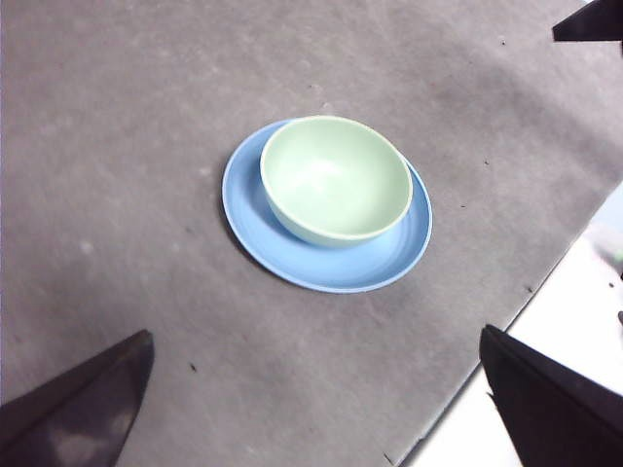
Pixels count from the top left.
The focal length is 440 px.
### Can you measure the dark grey table at (118, 146) to the surface at (529, 399)? A rough figure will do.
42 cm.

### Quick check: how far is the surface at (161, 99) from the surface at (75, 373)? A rough figure will do.
42 cm.

### how far past the surface at (75, 373) is the surface at (161, 99), depth-wise
A rough figure will do.
37 cm.

### What's the distance to the dark grey table at (118, 146) from the camera position? A rough figure will do.
42 cm.

### Along the viewing direction, how far away is the surface at (529, 399)? A rough figure will do.
10 cm.

